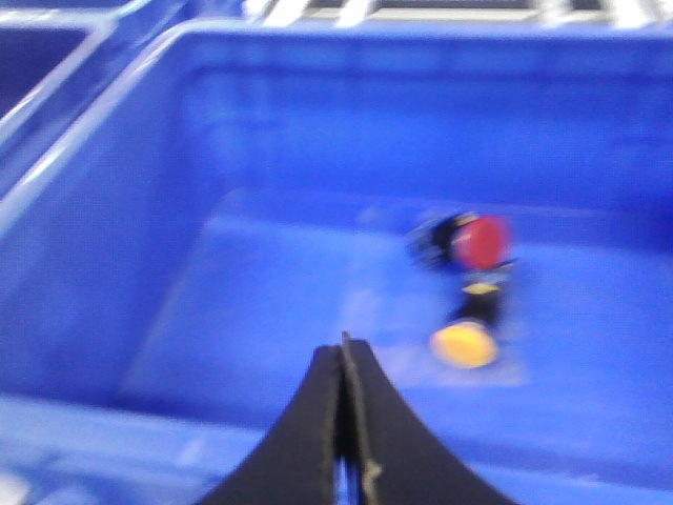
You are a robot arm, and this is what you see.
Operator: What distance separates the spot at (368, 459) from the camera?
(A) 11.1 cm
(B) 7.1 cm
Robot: B
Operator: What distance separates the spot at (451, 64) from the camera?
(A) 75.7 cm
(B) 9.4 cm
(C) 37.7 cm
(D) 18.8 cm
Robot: C
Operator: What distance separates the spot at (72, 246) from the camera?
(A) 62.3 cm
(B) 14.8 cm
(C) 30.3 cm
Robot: C
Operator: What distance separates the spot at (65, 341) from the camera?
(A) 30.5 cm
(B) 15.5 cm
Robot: A
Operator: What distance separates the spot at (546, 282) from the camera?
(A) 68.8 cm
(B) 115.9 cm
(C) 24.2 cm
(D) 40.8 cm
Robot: D
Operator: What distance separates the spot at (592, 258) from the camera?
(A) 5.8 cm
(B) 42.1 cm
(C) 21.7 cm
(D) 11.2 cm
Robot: B
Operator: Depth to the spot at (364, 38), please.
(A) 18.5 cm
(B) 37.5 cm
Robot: B
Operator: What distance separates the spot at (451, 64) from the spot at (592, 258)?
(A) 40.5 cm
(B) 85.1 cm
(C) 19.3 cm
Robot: C
